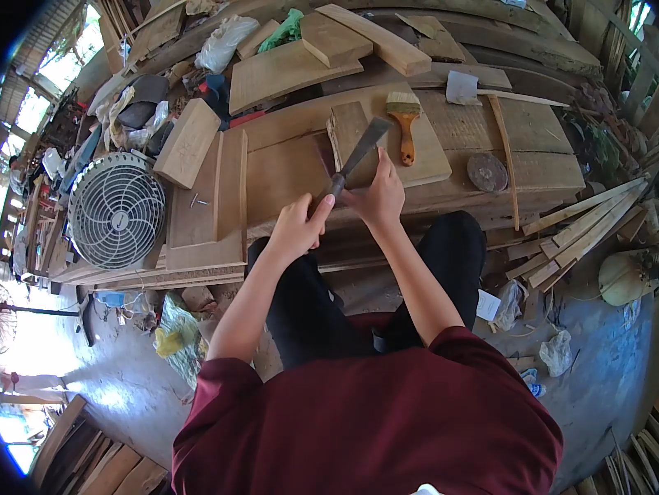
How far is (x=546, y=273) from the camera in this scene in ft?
2.008

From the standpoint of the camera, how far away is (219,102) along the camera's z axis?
0.555m

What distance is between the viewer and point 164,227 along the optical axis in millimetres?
538

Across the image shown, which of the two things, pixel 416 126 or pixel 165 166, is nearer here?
pixel 165 166

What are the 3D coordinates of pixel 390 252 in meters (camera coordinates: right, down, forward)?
(0.100, 0.009, 0.407)

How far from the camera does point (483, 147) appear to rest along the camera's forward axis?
18.26 inches

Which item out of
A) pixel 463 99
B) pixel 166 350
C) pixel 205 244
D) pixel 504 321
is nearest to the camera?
pixel 205 244

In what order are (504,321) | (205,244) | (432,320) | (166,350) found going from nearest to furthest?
(432,320)
(205,244)
(504,321)
(166,350)

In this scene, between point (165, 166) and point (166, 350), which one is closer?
point (165, 166)

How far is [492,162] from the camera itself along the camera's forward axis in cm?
44.2

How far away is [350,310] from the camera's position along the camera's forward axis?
1072 mm

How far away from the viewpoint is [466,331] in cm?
33.9

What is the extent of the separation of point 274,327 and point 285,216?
296 millimetres

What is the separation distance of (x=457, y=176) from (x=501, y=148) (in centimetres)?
16.0

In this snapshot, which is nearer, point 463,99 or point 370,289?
point 463,99

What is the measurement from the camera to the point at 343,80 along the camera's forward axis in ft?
1.636

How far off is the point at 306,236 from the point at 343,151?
17.3 cm

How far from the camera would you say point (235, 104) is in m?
0.504

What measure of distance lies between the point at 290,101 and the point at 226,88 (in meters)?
0.195

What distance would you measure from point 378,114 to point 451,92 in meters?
0.231

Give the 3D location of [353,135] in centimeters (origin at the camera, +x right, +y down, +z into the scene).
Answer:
(4.1, -20.3, 42.8)

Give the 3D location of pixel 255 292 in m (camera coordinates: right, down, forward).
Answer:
(-0.112, 0.068, 0.368)

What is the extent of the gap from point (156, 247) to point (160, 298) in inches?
36.56
